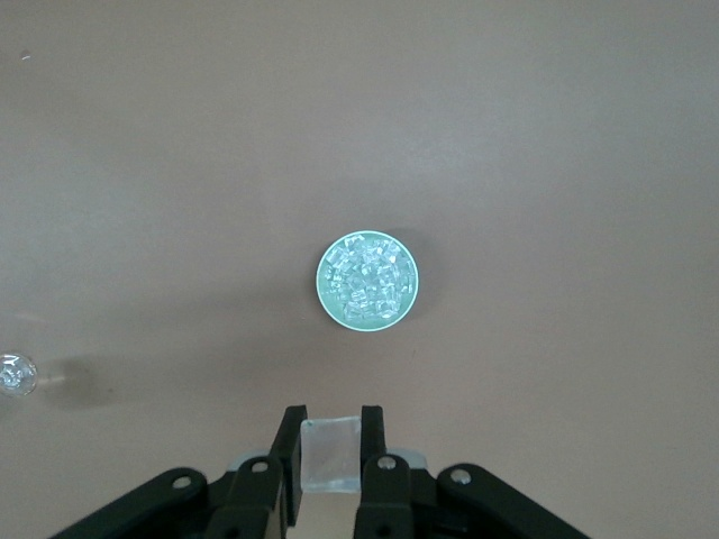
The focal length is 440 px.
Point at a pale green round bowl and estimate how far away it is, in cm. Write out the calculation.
Location: (330, 302)
Opposite edges: (316, 281), (418, 281)
Apparent size = 418 − 316 = 102 px
Physical size ≈ 13.5 cm
Distance = focal length × physical size ÷ apparent size = 440 × 13.5 ÷ 102 = 58.2 cm
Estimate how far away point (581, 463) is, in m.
0.66
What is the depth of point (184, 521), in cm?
10.6
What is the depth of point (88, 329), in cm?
64.2
